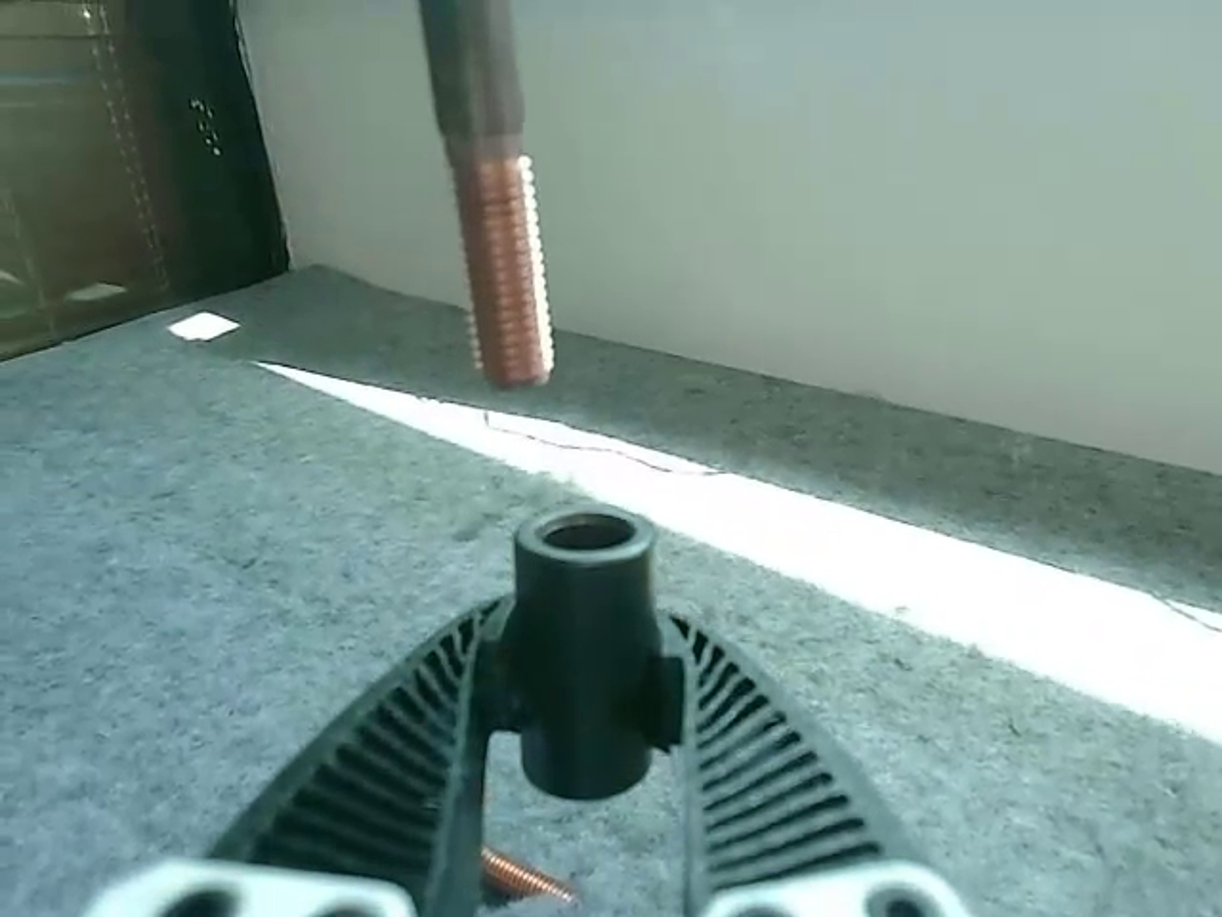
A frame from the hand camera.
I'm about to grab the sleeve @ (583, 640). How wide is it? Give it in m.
0.021 m
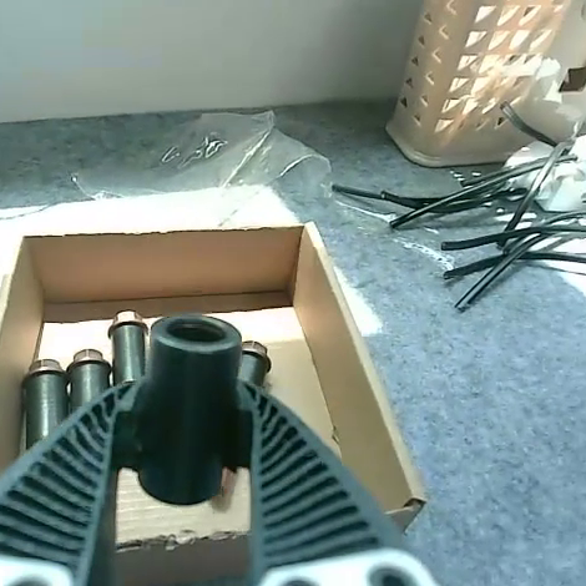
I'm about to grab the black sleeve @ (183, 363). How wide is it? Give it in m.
0.021 m
